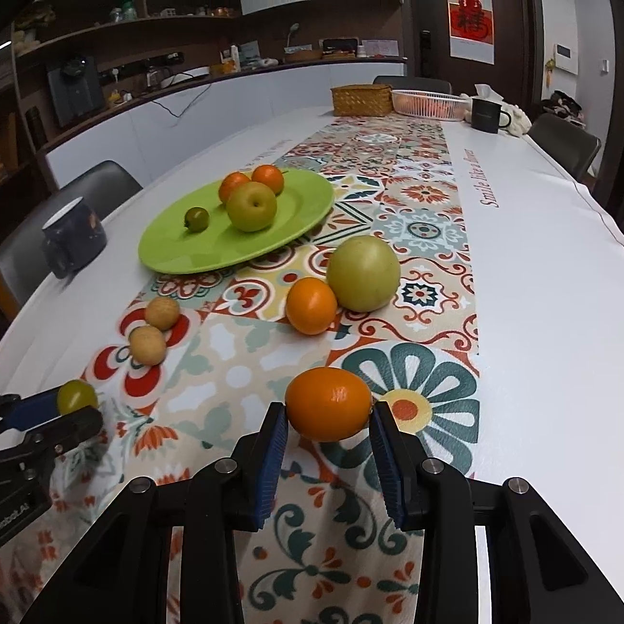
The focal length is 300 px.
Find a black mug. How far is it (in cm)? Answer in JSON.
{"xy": [485, 113], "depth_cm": 56.4}
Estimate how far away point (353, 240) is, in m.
0.182
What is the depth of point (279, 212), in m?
0.295
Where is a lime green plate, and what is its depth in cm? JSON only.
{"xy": [168, 247], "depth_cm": 26.9}
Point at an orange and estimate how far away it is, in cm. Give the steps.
Pixel: (328, 402)
Opposite edges: (285, 404), (371, 404)
Apparent span = 371 - 285 = 86 px
Actual span ~ 3.4 cm
Depth = focal length * actual span / apparent span = 300 * 3.4 / 86 = 11.9 cm
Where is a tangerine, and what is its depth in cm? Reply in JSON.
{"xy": [266, 174], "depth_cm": 30.0}
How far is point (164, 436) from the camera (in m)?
0.151
